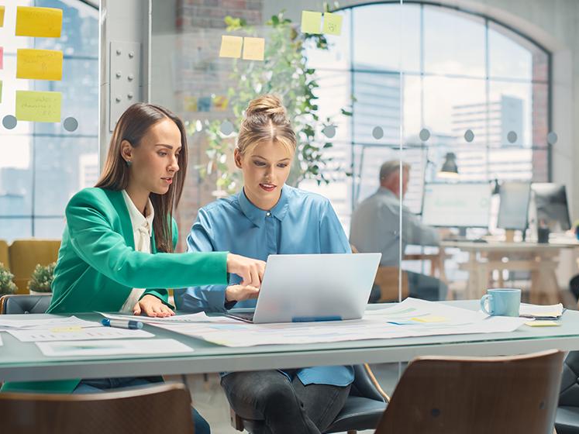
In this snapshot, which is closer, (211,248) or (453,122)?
(211,248)

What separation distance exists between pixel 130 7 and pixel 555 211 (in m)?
2.86

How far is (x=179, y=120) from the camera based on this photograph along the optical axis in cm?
230

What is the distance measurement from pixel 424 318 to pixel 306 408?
0.37 meters

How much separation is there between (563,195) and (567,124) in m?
0.45

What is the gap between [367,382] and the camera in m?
2.38

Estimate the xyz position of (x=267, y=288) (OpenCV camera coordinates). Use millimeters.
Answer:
(-50, 158, 1773)

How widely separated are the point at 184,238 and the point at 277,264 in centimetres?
252

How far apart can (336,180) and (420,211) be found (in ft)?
1.76

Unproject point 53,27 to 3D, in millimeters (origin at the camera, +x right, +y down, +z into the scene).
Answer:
(-1157, -928, 3904)

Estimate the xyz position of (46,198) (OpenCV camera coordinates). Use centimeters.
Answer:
(-135, -10, 443)

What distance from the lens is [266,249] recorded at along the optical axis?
93.1 inches

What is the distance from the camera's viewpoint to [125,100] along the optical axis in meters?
3.93

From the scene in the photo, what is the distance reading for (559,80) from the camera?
509cm

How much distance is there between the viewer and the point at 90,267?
6.86ft

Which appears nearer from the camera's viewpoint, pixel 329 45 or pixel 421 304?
pixel 421 304

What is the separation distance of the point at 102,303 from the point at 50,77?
6.85ft

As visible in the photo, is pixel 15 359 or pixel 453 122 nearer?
pixel 15 359

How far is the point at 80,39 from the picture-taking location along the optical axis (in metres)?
4.05

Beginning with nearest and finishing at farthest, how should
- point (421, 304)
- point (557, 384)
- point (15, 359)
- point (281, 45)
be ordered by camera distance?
1. point (15, 359)
2. point (557, 384)
3. point (421, 304)
4. point (281, 45)

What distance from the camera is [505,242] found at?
4892mm

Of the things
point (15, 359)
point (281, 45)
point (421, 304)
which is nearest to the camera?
point (15, 359)

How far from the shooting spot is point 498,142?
4895mm
